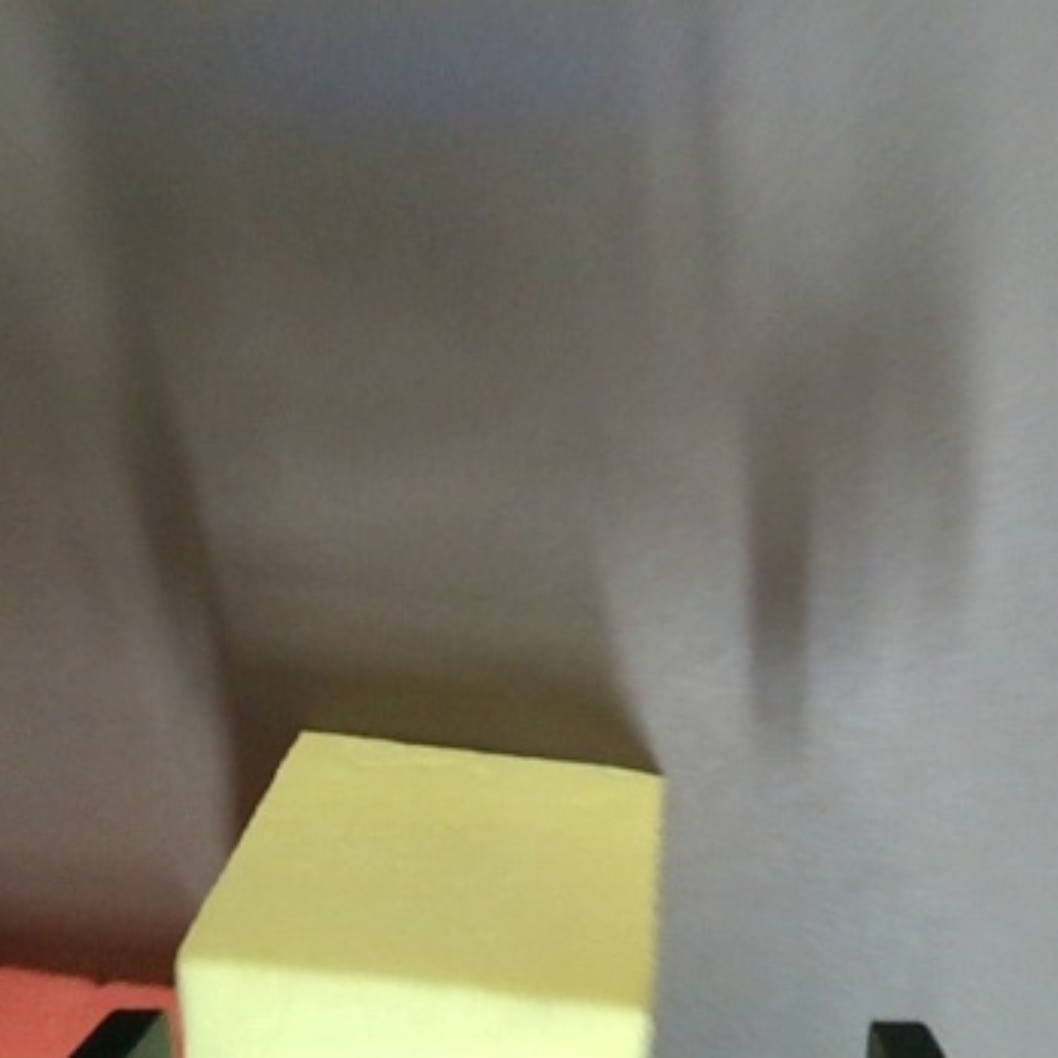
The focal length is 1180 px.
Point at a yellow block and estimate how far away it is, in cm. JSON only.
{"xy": [414, 974], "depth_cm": 14.2}
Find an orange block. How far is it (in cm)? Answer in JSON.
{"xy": [1, 1026], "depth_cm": 21.9}
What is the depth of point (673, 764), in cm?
20.0
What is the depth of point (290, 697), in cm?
20.0
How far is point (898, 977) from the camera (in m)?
0.216
